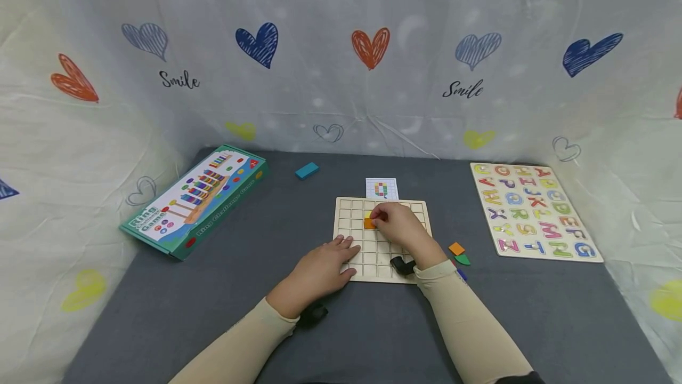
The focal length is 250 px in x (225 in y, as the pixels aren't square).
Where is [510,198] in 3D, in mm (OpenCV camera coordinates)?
(413, 20, 627)

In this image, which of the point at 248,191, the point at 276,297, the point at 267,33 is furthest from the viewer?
the point at 248,191

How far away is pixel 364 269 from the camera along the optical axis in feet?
1.717

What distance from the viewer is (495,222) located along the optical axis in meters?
0.588

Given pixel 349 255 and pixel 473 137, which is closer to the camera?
pixel 349 255

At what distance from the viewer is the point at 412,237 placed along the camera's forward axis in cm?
46.1

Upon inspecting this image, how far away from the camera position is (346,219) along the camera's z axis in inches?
23.48

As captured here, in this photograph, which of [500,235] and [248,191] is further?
[248,191]

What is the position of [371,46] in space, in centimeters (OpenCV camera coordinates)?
(5.1, -30.1, 47.3)

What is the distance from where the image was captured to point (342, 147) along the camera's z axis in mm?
722

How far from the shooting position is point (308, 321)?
1.482 feet

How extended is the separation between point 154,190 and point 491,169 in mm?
858

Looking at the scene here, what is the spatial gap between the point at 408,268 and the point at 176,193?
1.779 ft

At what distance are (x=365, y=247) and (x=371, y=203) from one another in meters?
0.131

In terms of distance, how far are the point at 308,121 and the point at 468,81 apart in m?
0.376

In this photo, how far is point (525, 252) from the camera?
543 millimetres

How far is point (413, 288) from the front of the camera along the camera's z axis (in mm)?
508

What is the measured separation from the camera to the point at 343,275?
1.545 feet

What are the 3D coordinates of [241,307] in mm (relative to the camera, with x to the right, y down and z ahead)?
(-198, 247, 486)

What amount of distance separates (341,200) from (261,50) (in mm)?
386

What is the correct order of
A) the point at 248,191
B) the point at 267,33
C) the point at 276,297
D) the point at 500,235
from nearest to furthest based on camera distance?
the point at 276,297 → the point at 267,33 → the point at 500,235 → the point at 248,191

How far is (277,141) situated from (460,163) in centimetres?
52.5

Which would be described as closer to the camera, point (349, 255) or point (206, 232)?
point (349, 255)
